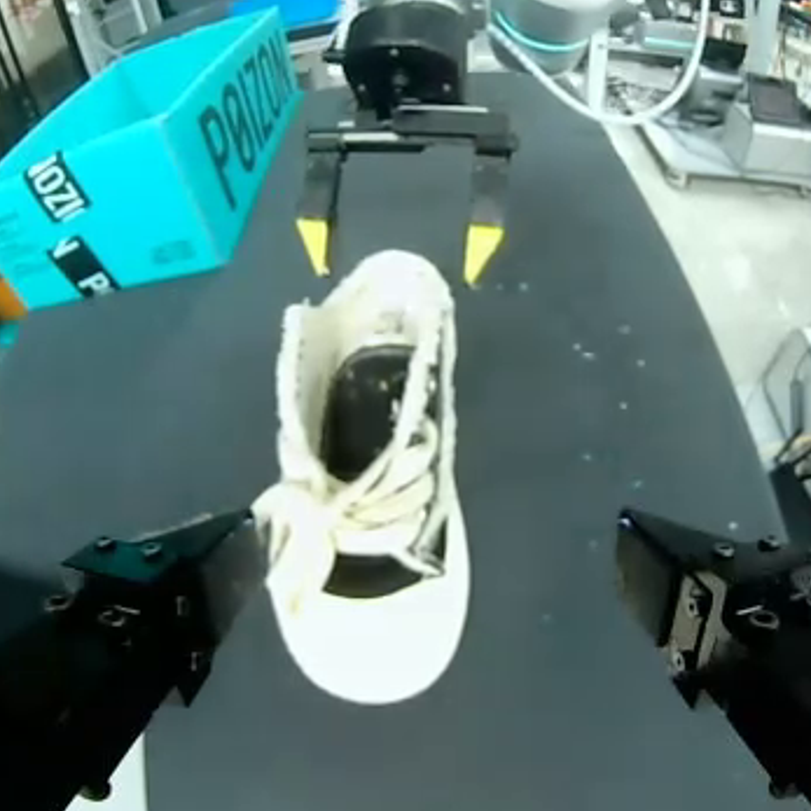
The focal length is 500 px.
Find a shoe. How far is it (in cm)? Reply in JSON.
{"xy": [361, 515], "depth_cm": 19.3}
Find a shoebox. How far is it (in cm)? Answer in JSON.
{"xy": [132, 188], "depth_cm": 33.4}
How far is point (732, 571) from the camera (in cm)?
6.2
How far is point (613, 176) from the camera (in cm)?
46.6
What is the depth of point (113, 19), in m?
1.680
